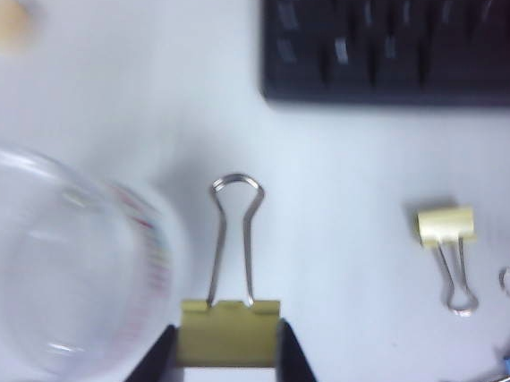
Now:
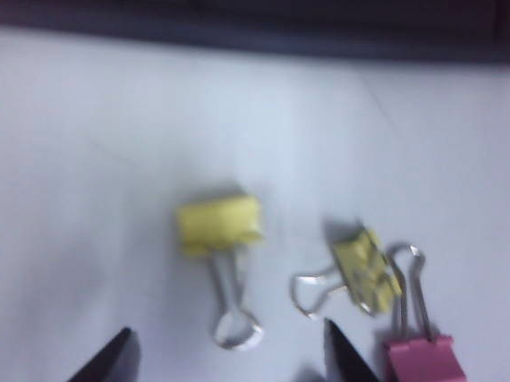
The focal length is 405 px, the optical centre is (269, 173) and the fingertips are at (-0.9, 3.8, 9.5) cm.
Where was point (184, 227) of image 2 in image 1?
[422, 225]
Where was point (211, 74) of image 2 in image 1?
[432, 125]
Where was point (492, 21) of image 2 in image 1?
out of view
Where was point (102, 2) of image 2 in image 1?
[366, 84]
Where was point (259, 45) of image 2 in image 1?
[468, 103]
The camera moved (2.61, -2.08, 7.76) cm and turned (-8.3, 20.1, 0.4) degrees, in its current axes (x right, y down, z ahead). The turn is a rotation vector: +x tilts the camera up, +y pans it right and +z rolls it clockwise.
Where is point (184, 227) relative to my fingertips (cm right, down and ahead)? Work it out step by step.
Same point in image 1: (422, 225)
Lens distortion: small
Without the rotation = (422, 225) rotated by (8.3, -20.1, -0.4) degrees = (273, 164)
Shift in x = 273 - 184 = 89 px
Pixels from centre = 273 - 269 = 4 px
Depth = (focal length * move right - pixels from centre * move ahead) / shift = (405 * 2.61 - 4 * 7.76) / 89 = (1057.05 - 31.04) / 89 = 1026.01 / 89 = 11.5 cm
Right of the camera = (x - centre x) * depth / focal length = (184 - 269) * 11.5 / 405 = -2.4 cm
Down from the camera = (y - centre y) * depth / focal length = (227 - 173) * 11.5 / 405 = 1.5 cm
From the fingertips = (right, down, depth) - fingertips = (-2.4, 1.5, 11.5) - (-0.9, 3.8, 9.5) = (-1.5, -2.3, 2.0) cm
Would the fingertips close on that exact spot? no
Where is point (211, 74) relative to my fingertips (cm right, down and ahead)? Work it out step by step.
Same point in image 1: (432, 125)
Lens distortion: small
Without the rotation = (432, 125) rotated by (8.3, -20.1, -0.4) degrees = (283, 69)
Shift in x = 283 - 211 = 72 px
Pixels from centre = 283 - 269 = 14 px
Depth = (focal length * move right - pixels from centre * move ahead) / shift = (405 * 2.61 - 14 * 7.76) / 72 = (1057.05 - 108.64) / 72 = 948.41 / 72 = 13.2 cm
Right of the camera = (x - centre x) * depth / focal length = (211 - 269) * 13.2 / 405 = -1.9 cm
Down from the camera = (y - centre y) * depth / focal length = (74 - 173) * 13.2 / 405 = -3.2 cm
From the fingertips = (right, down, depth) - fingertips = (-1.9, -3.2, 13.2) - (-0.9, 3.8, 9.5) = (-1.0, -7.0, 3.7) cm
Would the fingertips close on that exact spot? no
